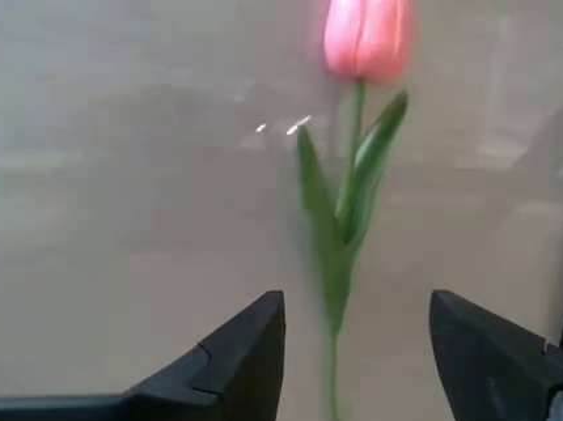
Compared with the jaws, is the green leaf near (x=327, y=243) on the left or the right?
Left for the green leaf near (x=327, y=243).
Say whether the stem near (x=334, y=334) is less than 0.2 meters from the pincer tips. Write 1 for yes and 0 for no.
1
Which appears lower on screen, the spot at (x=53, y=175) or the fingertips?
In the image, the fingertips appear lower than the spot at (x=53, y=175).
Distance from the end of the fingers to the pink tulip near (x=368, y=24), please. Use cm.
Close to 11.1 centimeters.
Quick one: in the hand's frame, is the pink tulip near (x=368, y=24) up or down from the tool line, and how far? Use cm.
You'd move 7.4 centimeters up.
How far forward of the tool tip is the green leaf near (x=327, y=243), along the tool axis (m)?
Something like 0.087 meters.
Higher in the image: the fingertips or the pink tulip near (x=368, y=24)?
In the image, the pink tulip near (x=368, y=24) appears higher than the fingertips.
